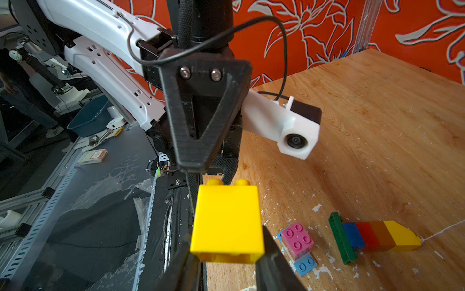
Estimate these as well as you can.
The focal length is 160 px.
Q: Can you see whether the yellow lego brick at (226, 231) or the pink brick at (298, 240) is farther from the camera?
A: The pink brick lies farther out.
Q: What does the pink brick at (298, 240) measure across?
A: I'd put it at 3.5 centimetres.
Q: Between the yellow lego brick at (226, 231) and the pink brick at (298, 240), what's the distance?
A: About 21.0 centimetres.
